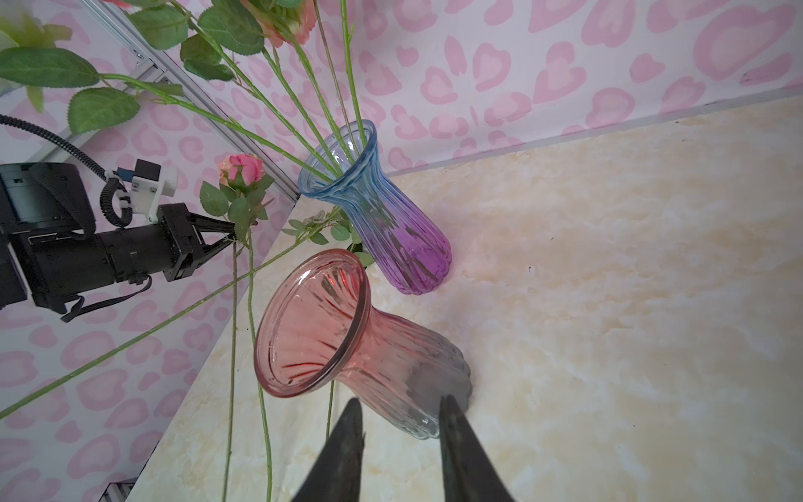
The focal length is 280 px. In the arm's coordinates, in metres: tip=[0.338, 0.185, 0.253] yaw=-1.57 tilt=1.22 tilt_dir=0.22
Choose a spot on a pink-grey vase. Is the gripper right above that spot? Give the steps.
Pink-grey vase: pixel (324, 337)
Where the gripper would land: (531, 468)
Offset right in the picture ≈ -0.113 m
Offset up in the picture ≈ 0.078 m
Picture right, in the arm's axes = (cos(yaw), sin(yaw)) = (cos(-1.57), sin(-1.57)) = (0.001, -1.000)
Picture up, in the arm's axes = (-sin(yaw), cos(yaw)) = (1.000, 0.001)
Move = offset right × picture right + offset up × picture up = -0.113 × (0.001, -1.000) + 0.078 × (1.000, 0.001) = (0.078, 0.113) m
Goal = tip + move = (0.338, 0.185) + (0.078, 0.113) = (0.416, 0.298) m
Distance to move = √(0.078² + 0.113²) = 0.137 m
Lined up (within 0.02 m)? 0.137 ≥ 0.02, so no
